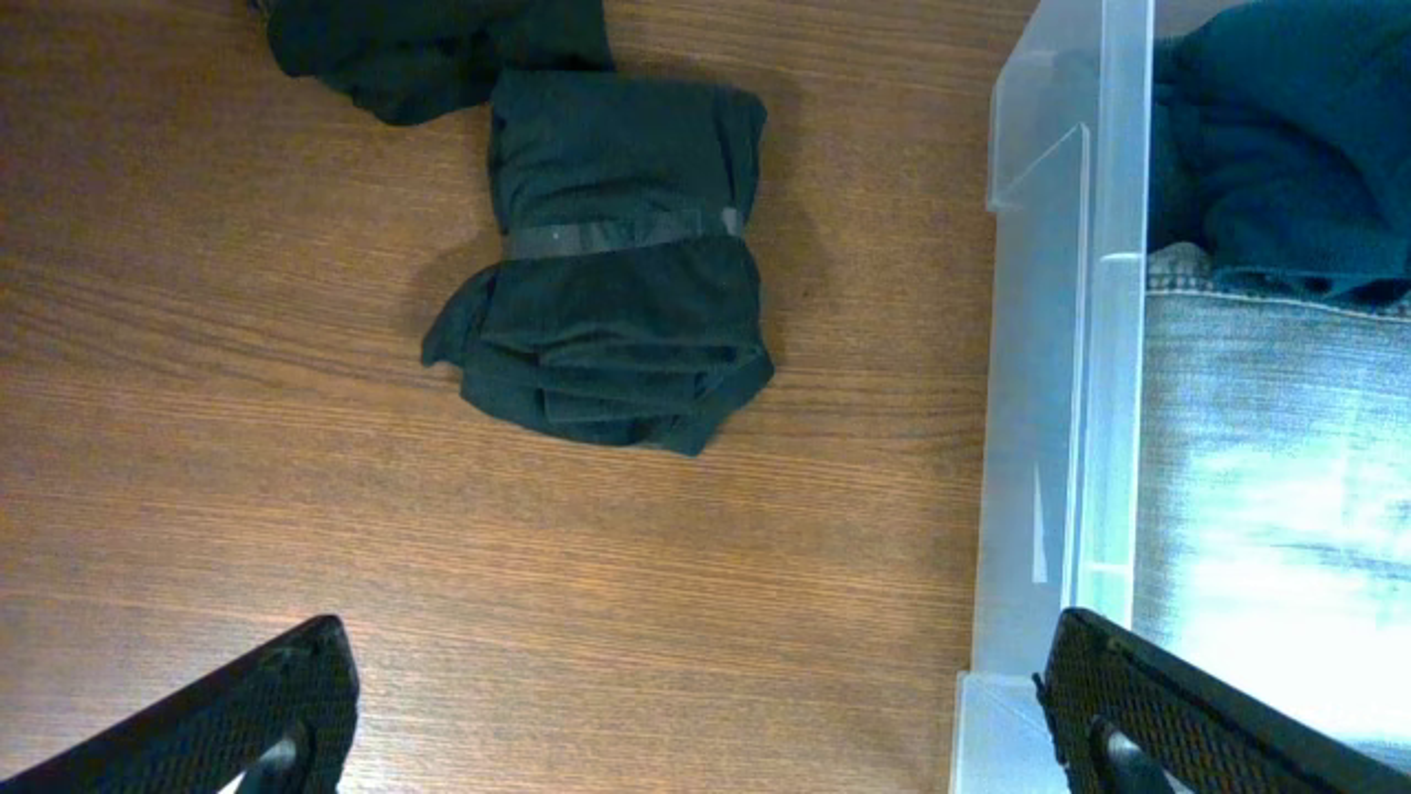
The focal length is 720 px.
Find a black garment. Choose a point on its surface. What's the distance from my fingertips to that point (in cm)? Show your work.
Where the fingertips would meet: pixel (700, 652), depth ≈ 9.5 cm
Black garment: pixel (605, 345), depth ≈ 28.3 cm
Ahead = object depth - fingertip depth = 28.3 - 9.5 = 18.8 cm
Right of the fingertips ≈ -3.9 cm
Down from the fingertips ≈ -5.5 cm
Distance = √(ahead² + right² + down²) = √(18.8² + (-3.9)² + (-5.5)²) = 20.0 cm
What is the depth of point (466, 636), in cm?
31.2
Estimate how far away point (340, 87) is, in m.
0.314
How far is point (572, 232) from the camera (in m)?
0.292
